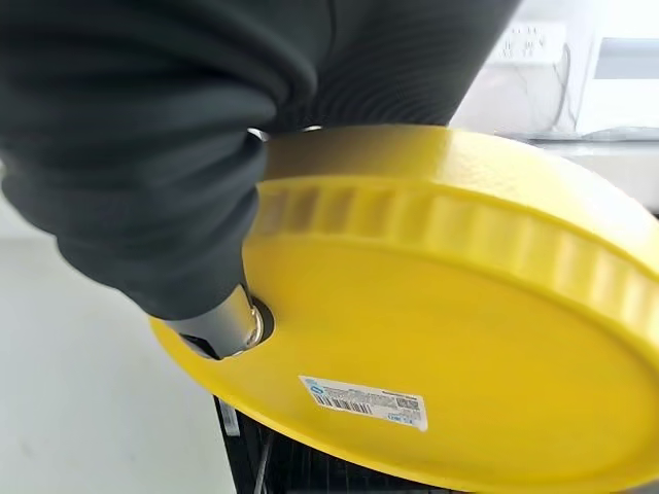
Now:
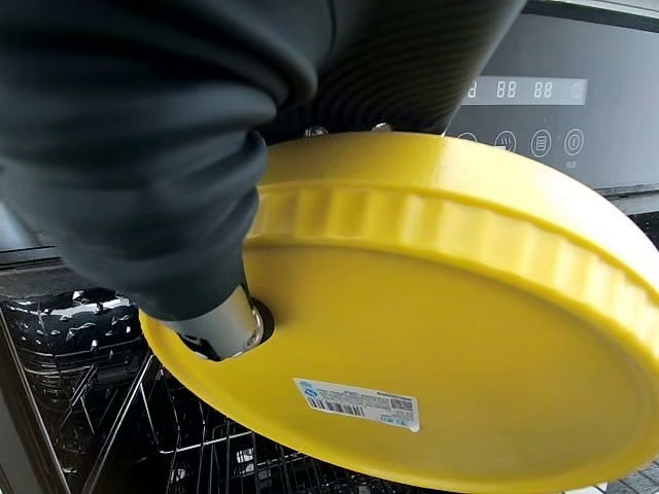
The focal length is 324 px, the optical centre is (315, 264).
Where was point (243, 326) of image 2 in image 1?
on the gripper
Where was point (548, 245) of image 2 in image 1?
moved
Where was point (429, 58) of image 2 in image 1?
on the gripper
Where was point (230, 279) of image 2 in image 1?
on the gripper
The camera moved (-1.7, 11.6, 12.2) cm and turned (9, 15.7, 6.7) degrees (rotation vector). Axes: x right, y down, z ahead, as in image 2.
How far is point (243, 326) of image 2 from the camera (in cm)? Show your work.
Same point in image 1: it moves with the camera, so can't triangulate
Depth by eye ≈ 9.1 cm
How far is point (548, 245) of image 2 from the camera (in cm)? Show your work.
Same point in image 1: it moved, so can't triangulate
Depth by eye ≈ 6.8 cm
